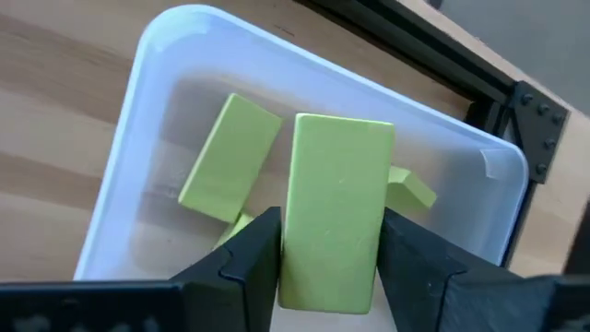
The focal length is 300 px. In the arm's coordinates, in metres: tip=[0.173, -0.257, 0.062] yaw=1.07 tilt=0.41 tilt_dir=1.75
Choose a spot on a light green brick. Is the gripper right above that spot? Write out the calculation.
Light green brick: pixel (336, 212)
Spot straight below the gripper: (329, 217)
Offset right in the picture ≈ -0.005 m (measured parallel to the ground, though from here the point appears right of the landing spot)
Offset up in the picture ≈ 0.007 m
Picture right, in the arm's axes = (cos(yaw), sin(yaw)) = (cos(1.07), sin(1.07)) = (0.480, 0.877)
Picture up, in the arm's axes = (-sin(yaw), cos(yaw)) = (-0.877, 0.480)
Move = offset right × picture right + offset up × picture up = -0.005 × (0.480, 0.877) + 0.007 × (-0.877, 0.480) = (-0.009, -0.001) m
Target = tip + move = (0.173, -0.257) + (-0.009, -0.001) = (0.164, -0.258) m
Length of the move = √((-0.009)² + (-0.001)²) = 0.009 m
Lined up (within 0.02 m)? 0.009 < 0.02, so yes
